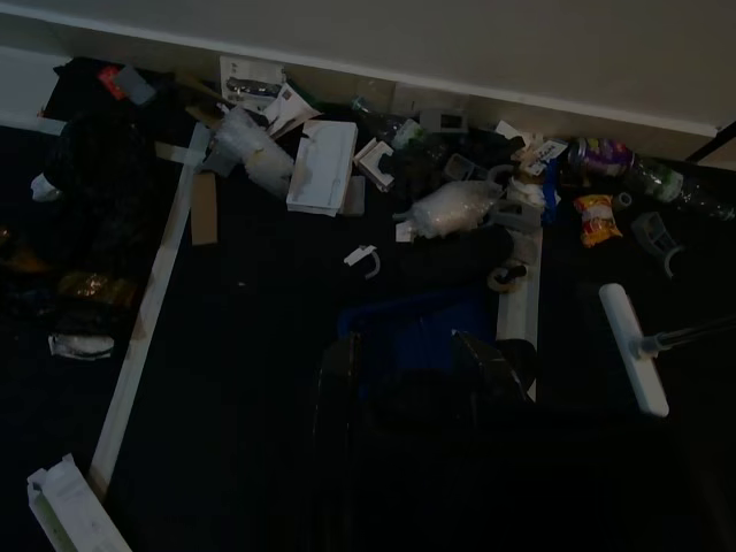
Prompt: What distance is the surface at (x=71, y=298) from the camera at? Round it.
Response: The depth is 0.60 m.

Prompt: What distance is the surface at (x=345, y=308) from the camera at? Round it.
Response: The depth is 0.68 m.

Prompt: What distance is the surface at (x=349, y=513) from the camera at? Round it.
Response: The depth is 0.08 m.

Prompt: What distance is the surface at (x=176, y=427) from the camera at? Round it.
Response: The depth is 0.62 m.

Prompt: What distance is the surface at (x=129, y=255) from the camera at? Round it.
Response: The depth is 0.64 m.

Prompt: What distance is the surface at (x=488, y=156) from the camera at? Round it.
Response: The depth is 0.72 m.

